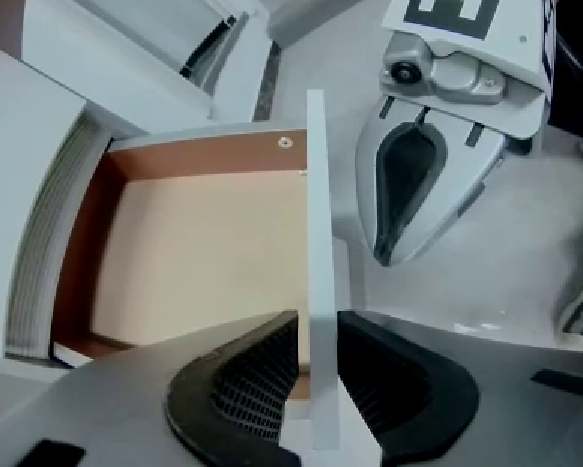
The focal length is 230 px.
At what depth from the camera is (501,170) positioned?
0.356 meters

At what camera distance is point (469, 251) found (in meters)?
0.381

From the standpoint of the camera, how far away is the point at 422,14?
0.296ft

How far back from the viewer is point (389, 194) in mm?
144

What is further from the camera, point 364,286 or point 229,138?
point 364,286

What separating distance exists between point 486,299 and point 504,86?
411mm

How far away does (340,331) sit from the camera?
0.332ft

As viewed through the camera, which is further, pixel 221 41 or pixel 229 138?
pixel 221 41

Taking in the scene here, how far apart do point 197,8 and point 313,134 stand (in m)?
1.918

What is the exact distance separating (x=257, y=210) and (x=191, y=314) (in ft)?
0.284

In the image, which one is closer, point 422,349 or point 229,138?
point 422,349

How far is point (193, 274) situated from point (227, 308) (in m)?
0.035

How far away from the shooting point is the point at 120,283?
17.2 cm

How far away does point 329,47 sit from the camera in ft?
2.936

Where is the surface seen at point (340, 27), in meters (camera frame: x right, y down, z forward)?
(0.239, -1.079, 0.887)

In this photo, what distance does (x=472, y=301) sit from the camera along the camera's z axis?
359mm

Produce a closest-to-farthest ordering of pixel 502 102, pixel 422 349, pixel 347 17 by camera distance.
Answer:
pixel 422 349 → pixel 502 102 → pixel 347 17

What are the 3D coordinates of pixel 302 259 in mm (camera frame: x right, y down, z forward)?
(7, 16, 144)

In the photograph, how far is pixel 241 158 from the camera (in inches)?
5.98

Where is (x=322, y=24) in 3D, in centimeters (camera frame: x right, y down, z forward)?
(15.9, -123.3, 100.3)

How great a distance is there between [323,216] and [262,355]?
65 millimetres

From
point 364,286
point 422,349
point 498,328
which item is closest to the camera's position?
point 422,349

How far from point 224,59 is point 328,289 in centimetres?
114.0
